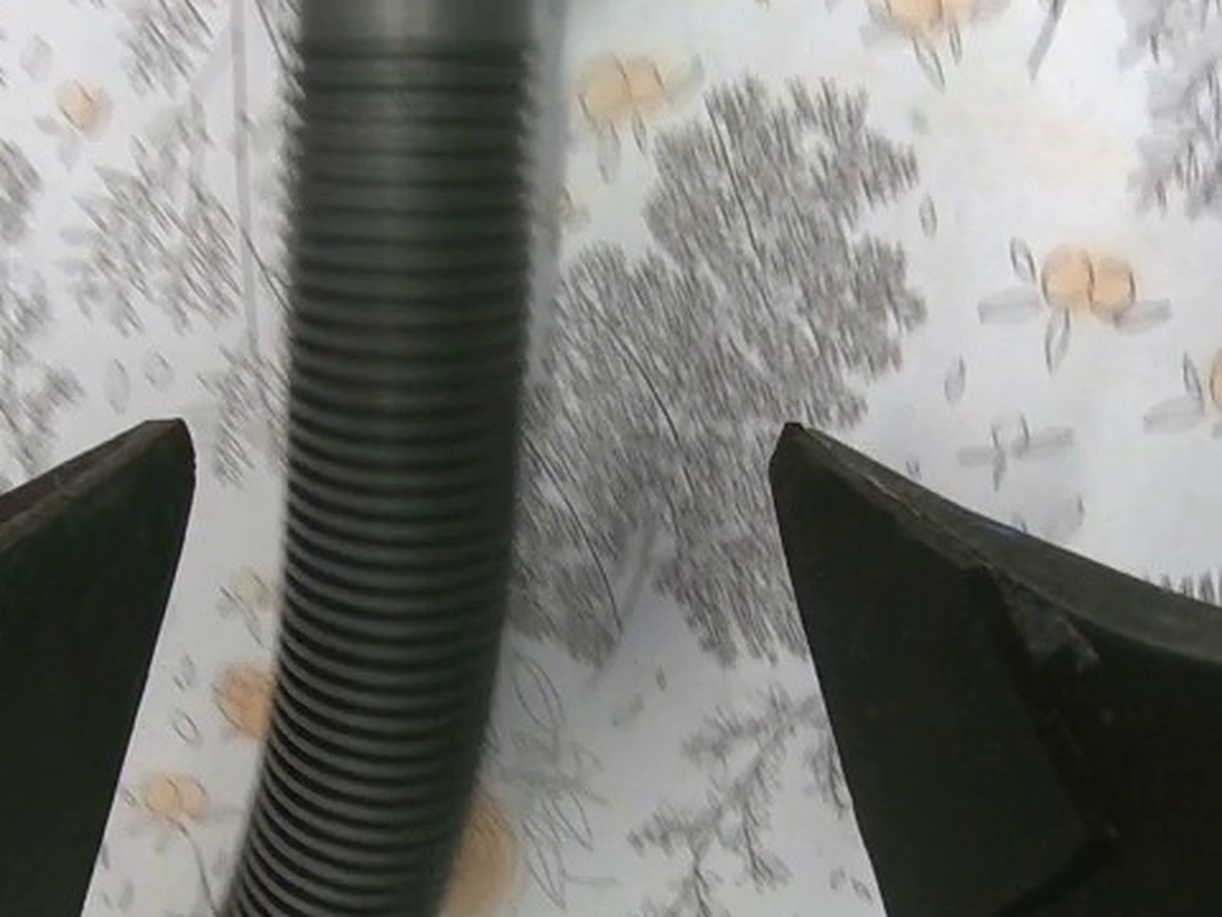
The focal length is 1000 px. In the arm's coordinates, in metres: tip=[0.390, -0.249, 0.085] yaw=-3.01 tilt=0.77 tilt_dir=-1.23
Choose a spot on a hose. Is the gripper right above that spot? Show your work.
Hose: pixel (398, 548)
Spot straight below the gripper: (523, 400)
Error right in the picture ≈ -0.021 m
Error up in the picture ≈ -0.026 m
Picture right, in the arm's axes = (cos(yaw), sin(yaw)) = (cos(-3.01), sin(-3.01)) = (-0.991, -0.131)
Picture up, in the arm's axes = (-sin(yaw), cos(yaw)) = (0.131, -0.991)
Move = error right · picture right + error up · picture up = -0.021 · (-0.991, -0.131) + (-0.026) · (0.131, -0.991) = (0.017, 0.029) m
New position = tip + move = (0.390, -0.249) + (0.017, 0.029) = (0.407, -0.220) m
Length of the move = √(0.017² + 0.029²) = 0.034 m
Lined up (within 0.02 m)? 0.034 ≥ 0.02, so no
